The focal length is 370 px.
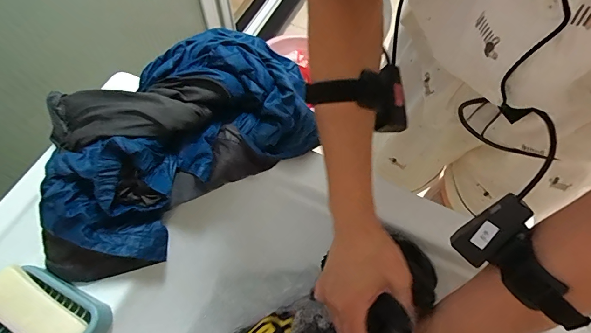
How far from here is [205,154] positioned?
46.3cm

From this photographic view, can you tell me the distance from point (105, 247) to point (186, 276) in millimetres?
139

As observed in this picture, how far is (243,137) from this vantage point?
18.73 inches

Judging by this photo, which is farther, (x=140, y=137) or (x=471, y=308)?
(x=140, y=137)

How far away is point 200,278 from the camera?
52.3cm

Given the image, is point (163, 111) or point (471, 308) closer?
point (471, 308)

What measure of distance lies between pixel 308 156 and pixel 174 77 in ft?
0.66

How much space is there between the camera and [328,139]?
36.2 centimetres

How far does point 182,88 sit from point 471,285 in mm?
388

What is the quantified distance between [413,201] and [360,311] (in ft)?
0.67

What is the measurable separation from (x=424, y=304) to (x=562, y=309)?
0.12m

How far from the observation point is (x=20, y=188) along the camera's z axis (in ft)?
1.54

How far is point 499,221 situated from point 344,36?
21.9 centimetres

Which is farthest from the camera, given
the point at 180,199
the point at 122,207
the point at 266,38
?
the point at 266,38

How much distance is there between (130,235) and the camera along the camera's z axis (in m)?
0.42

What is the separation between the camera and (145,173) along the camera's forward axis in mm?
417

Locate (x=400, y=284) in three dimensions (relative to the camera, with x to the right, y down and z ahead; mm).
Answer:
(100, 113, 351)

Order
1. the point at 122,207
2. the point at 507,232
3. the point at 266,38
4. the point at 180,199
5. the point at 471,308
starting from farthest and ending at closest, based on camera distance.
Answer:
the point at 266,38, the point at 180,199, the point at 122,207, the point at 471,308, the point at 507,232

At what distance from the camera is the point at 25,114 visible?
1.08 meters

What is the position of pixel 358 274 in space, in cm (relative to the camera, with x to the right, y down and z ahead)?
(5.9, 10.1, 34.4)

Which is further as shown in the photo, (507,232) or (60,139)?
(60,139)

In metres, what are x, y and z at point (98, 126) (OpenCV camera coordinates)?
(-0.230, -0.046, 0.427)

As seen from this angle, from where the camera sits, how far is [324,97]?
15.02 inches
